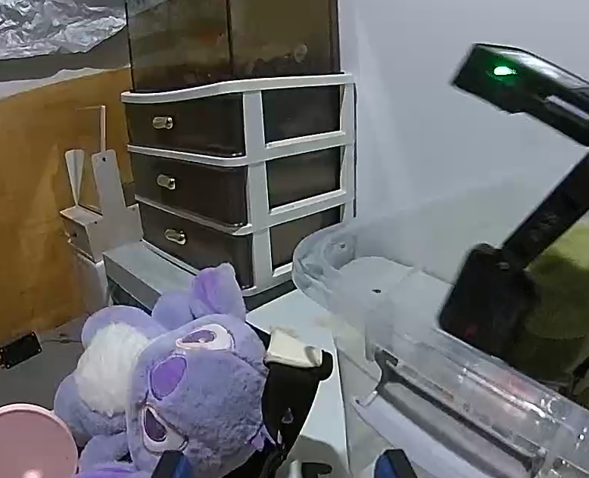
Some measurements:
Query: Which is at a greater distance from the camera, the point at <218, 318> or the point at <185, 270>?
Result: The point at <185, 270>.
Query: Which is farther away in this picture, the point at <528, 19> or the point at <267, 100>?
Result: The point at <267, 100>.
Query: From the viewpoint of this shot, is the point at <444, 341> under 0.09 m away?
Result: No.
Query: Compared with the point at <441, 213>, is the point at <431, 67> farther from the camera?
Result: Yes.
